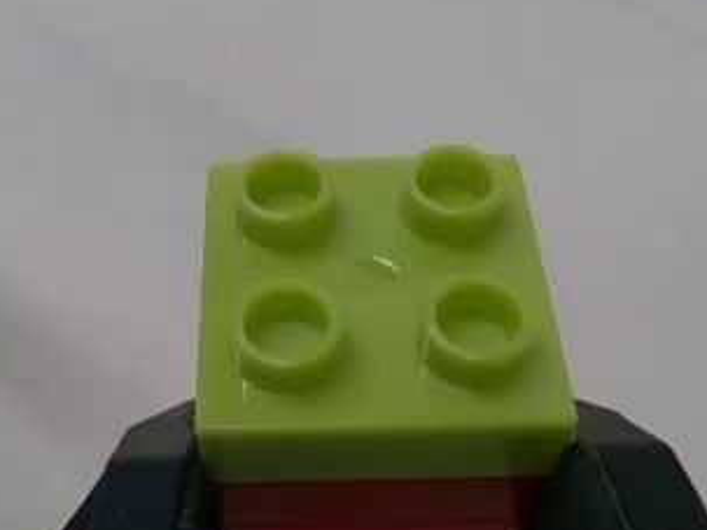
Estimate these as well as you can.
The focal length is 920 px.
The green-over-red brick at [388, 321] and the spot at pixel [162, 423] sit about 23 millimeters from each other.
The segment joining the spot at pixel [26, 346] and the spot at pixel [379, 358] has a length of 101 millimeters.
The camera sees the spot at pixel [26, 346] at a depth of 161 millimeters.
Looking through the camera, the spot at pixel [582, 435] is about 80 millimeters away.
